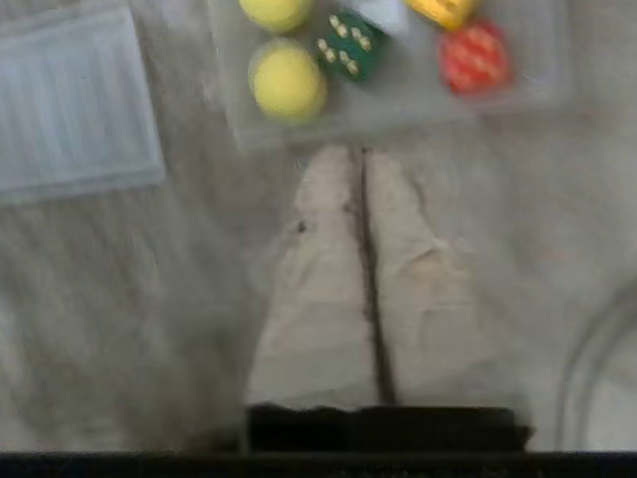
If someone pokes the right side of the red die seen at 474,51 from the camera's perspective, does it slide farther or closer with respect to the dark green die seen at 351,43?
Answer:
closer
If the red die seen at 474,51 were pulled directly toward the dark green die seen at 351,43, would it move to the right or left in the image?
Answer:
left
